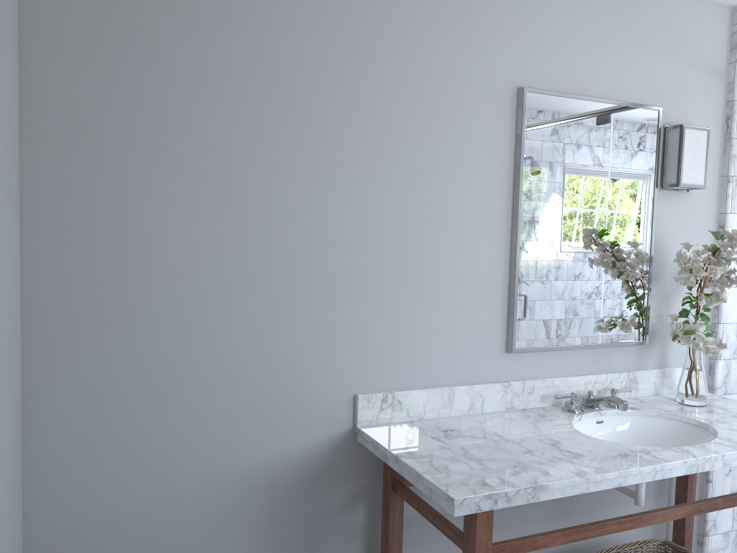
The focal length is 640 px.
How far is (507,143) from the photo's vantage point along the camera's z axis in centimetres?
234

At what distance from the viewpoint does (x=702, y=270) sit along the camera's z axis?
2.37 meters

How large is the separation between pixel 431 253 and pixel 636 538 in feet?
5.31

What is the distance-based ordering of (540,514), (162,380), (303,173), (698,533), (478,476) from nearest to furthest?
(478,476) < (162,380) < (303,173) < (540,514) < (698,533)

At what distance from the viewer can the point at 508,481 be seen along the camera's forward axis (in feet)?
5.63

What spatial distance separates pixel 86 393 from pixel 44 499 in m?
0.31

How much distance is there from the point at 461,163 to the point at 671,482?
1.75m

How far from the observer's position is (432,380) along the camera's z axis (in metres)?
2.28

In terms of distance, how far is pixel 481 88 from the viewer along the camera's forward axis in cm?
228

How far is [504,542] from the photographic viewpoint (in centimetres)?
173

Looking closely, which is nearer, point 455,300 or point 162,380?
point 162,380

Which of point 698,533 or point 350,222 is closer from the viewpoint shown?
point 350,222

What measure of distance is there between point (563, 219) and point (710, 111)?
935mm

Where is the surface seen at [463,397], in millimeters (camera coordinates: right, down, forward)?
(346, 438, 2319)

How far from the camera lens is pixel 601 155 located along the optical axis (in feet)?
8.16

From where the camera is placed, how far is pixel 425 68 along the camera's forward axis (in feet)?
7.15

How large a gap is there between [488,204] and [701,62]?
4.04 feet

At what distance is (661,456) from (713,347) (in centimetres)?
68

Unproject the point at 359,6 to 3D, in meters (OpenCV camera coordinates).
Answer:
(-0.03, -0.87, 2.07)

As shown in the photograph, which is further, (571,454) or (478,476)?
(571,454)

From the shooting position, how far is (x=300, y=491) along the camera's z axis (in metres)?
2.11

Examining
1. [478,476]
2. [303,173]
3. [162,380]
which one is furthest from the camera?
[303,173]

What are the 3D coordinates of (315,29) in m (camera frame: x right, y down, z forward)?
(-0.17, -0.78, 2.01)
